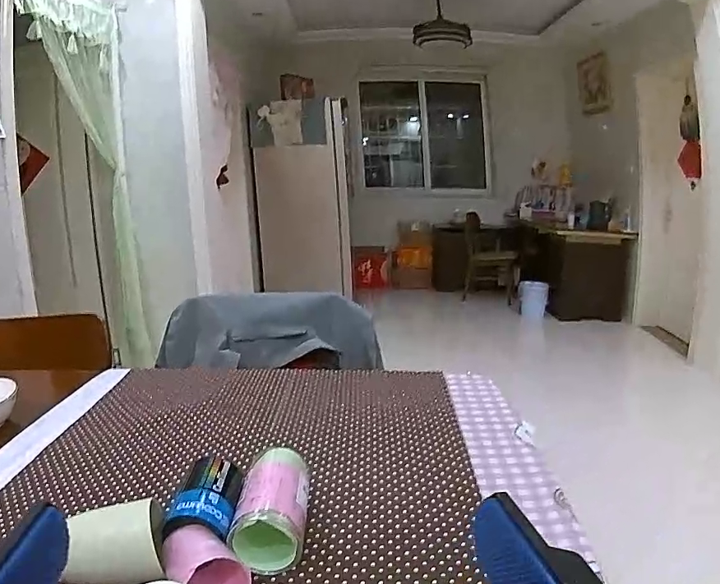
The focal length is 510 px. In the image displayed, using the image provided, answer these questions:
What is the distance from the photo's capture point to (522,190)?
197.16 inches

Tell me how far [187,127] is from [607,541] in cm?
265.5

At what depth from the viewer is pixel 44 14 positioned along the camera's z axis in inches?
58.87

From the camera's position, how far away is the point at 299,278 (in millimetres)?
4233

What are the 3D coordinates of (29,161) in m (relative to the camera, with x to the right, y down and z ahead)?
(-1.542, -0.693, 2.019)

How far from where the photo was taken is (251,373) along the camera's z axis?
91.2 cm

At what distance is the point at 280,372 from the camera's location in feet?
3.007

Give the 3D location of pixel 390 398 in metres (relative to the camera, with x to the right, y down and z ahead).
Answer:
(0.051, 0.169, 0.801)

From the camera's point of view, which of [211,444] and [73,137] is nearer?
[211,444]

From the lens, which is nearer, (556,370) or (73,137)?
(73,137)

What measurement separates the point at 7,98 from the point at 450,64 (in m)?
4.302

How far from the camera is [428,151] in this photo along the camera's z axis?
4.925 metres

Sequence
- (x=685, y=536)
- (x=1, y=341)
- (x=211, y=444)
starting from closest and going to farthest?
(x=211, y=444)
(x=1, y=341)
(x=685, y=536)

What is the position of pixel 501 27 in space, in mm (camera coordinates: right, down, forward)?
(1438, -2543, 4280)

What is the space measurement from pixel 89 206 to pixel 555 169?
438.6cm

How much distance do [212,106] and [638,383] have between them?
322.1cm

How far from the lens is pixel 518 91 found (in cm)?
480.7

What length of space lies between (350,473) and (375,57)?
480.7 cm

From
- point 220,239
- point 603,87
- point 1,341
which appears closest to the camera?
point 1,341

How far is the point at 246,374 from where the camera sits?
0.901 meters

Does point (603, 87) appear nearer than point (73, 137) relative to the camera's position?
No

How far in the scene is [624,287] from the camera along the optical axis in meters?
4.240

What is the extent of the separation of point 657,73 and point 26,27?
4214 mm
